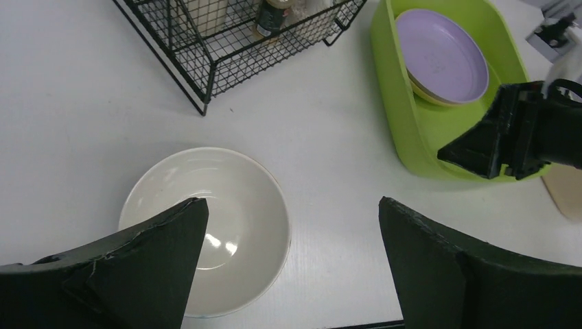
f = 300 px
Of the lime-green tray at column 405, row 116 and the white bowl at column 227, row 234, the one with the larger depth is the lime-green tray.
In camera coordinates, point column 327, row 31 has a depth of 0.420 m.
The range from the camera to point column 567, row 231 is 0.555 m.
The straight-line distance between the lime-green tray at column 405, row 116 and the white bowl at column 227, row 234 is 0.285 m.
